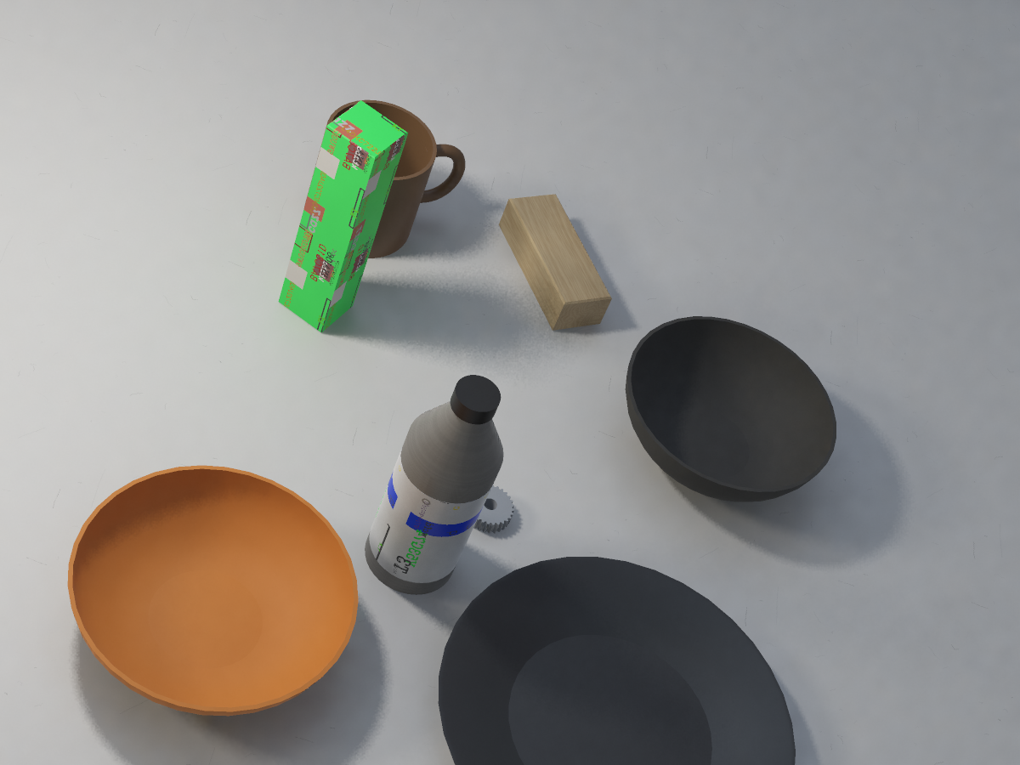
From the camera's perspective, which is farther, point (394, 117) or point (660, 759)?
point (394, 117)

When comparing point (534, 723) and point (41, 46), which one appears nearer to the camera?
point (534, 723)

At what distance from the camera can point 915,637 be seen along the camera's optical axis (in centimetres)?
138.4

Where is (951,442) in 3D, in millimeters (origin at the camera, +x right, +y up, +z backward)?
(366, -50, -1527)

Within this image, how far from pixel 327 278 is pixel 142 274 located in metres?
0.15

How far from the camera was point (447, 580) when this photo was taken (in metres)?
1.29

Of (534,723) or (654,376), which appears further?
(654,376)

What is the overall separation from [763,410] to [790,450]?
0.148ft

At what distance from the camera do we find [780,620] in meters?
1.36

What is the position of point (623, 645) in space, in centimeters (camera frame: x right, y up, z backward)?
(8.0, -18.6, -130.0)

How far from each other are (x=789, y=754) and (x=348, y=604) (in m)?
0.32

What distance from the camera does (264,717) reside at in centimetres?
119.1

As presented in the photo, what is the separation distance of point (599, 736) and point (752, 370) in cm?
36.4

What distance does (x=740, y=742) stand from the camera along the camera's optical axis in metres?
1.27

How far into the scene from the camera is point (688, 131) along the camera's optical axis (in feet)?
5.54

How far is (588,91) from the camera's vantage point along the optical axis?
168.6 centimetres

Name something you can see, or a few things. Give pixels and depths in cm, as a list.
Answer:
- bowl [728,410]: 147.2 cm
- bottle [437,490]: 119.3 cm

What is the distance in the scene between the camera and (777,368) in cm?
146.8
